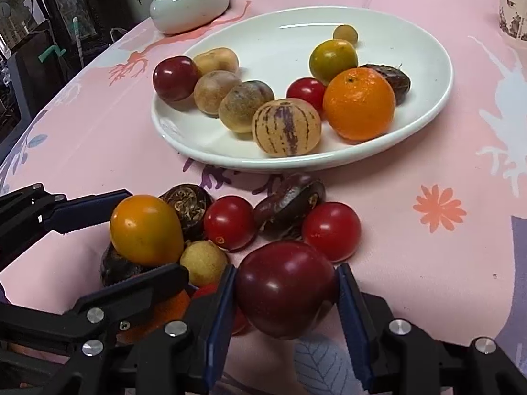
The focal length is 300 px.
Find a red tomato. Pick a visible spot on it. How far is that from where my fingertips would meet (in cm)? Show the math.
Where the fingertips would meet: at (291, 279), depth ≈ 12.9 cm
Red tomato: at (331, 227), depth ≈ 13.9 cm
Ahead = object depth − fingertip depth = 13.9 − 12.9 = 1.0 cm
Right of the fingertips ≈ 1.9 cm
Down from the fingertips ≈ -2.2 cm
Total distance = √(ahead² + right² + down²) = √(1.0² + 1.9² + (-2.2)²) = 3.1 cm
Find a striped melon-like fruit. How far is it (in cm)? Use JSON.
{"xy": [286, 126], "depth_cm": 16.0}
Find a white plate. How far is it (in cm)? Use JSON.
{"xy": [273, 46], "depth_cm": 29.7}
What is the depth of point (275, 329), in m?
0.10
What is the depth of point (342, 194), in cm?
17.9
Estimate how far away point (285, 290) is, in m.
0.10
